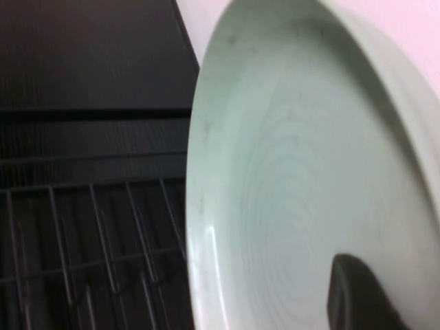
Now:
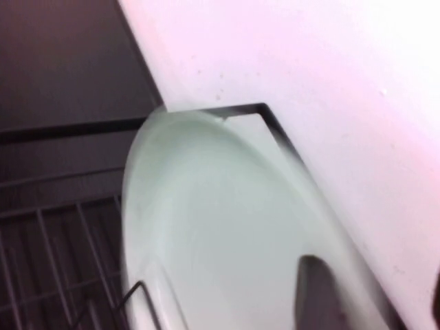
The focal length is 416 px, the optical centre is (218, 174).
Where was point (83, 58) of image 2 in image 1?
[137, 45]
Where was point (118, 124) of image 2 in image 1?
[165, 111]
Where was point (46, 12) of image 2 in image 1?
out of view
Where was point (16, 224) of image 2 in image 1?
[68, 196]
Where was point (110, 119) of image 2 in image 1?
[158, 106]
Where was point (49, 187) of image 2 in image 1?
[99, 164]
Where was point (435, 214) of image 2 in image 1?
out of view
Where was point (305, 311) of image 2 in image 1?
on the gripper
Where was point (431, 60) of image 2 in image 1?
out of view
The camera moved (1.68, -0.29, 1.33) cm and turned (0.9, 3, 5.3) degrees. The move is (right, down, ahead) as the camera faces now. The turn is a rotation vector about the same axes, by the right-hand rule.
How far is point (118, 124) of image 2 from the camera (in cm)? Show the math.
In image 1: (165, 111)
Lens distortion: small
Without the rotation = (165, 111) rotated by (-0.9, -3, -5.3) degrees = (138, 123)
Shift in x = 138 - 118 = 20 px
Pixels from centre = 138 - 218 = -80 px
Depth = (focal length * move right - pixels from centre * move ahead) / shift = (416 * 1.68 - (-80) * 1.33) / 20 = (698.88 - (-106.4)) / 20 = 805.28 / 20 = 40.3 cm
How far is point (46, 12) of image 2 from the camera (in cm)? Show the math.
In image 1: out of view, so can't triangulate
Depth ≈ 45.3 cm
